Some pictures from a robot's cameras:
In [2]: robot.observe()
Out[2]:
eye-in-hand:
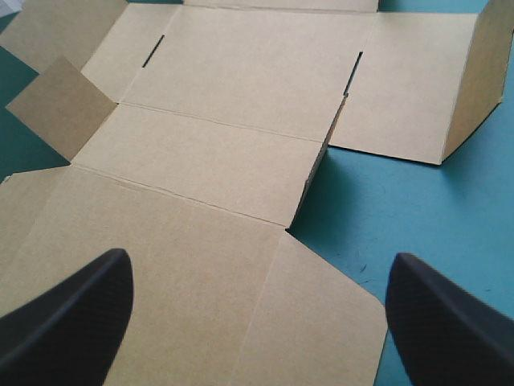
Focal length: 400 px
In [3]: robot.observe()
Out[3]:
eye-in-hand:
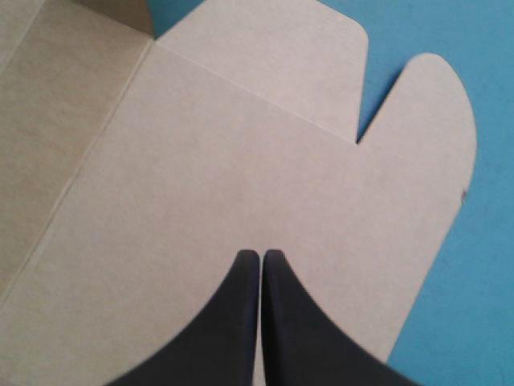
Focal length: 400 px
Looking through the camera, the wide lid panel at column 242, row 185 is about 32.4 cm away.
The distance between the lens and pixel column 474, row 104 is 34.3 cm.
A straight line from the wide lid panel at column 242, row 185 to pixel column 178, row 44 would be 12.8 cm long.
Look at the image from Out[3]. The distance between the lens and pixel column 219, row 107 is 32.8 cm.
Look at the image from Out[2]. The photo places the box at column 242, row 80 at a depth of 46.5 cm.
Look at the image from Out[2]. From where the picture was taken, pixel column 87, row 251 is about 40.7 cm away.
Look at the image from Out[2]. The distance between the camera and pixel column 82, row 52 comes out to 55.3 cm.
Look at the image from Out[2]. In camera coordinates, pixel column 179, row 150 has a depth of 43.8 cm.
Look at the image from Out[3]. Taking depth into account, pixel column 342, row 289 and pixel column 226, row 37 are 22.8 cm apart.
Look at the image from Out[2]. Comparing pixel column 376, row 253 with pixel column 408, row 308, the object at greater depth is pixel column 376, row 253.
